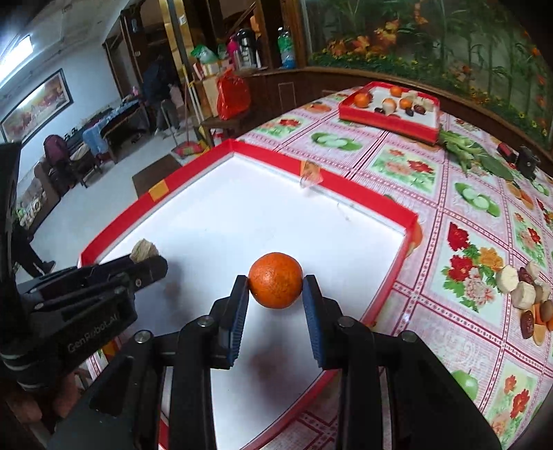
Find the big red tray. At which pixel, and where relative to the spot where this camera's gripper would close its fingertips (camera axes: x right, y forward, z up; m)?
(373, 199), offset (0.087, 0.044, 0.062)

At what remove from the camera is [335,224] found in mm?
183

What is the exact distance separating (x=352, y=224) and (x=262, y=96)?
52.03 inches

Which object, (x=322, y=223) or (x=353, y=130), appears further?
(x=353, y=130)

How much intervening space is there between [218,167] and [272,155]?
0.08 m

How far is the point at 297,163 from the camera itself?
0.21 meters

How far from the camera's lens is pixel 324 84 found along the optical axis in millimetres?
1033

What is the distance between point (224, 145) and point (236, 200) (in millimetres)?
97

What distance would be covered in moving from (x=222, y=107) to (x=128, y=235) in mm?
1201

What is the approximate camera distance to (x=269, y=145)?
0.30 metres

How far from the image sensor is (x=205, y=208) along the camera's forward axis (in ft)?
0.71

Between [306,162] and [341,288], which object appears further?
[306,162]

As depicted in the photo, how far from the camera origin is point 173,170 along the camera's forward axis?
84.4cm

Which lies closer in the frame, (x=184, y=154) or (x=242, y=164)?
(x=242, y=164)

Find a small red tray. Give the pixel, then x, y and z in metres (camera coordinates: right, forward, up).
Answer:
(391, 121), at (0.196, 0.284, 0.178)

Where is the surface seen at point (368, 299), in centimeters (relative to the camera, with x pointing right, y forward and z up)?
(6.7, 13.4, -5.0)

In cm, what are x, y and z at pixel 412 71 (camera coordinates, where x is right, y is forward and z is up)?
(72.4, 70.0, 82.0)

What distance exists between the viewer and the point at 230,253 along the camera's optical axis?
17.6 cm

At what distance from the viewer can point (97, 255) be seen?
183mm
